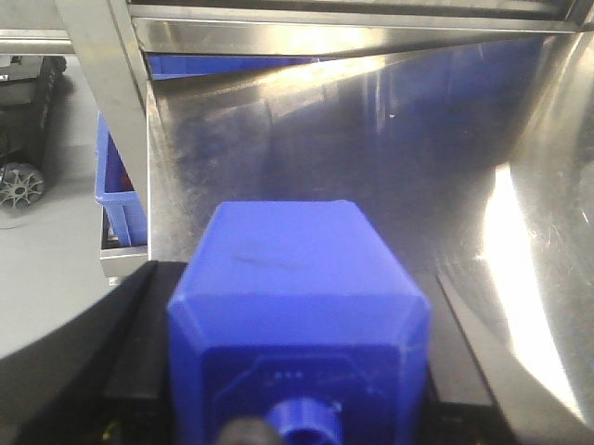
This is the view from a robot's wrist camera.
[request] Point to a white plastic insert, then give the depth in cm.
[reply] I can't answer that: there isn't a white plastic insert in the photo.
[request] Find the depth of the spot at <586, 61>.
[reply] about 56.6 cm
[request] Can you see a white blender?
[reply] no
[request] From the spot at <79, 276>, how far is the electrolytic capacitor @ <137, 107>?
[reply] I'd need a view that shows the electrolytic capacitor, and this one doesn't.
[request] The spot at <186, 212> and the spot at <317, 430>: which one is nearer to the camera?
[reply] the spot at <317, 430>
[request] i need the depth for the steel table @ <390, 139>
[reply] about 47.1 cm
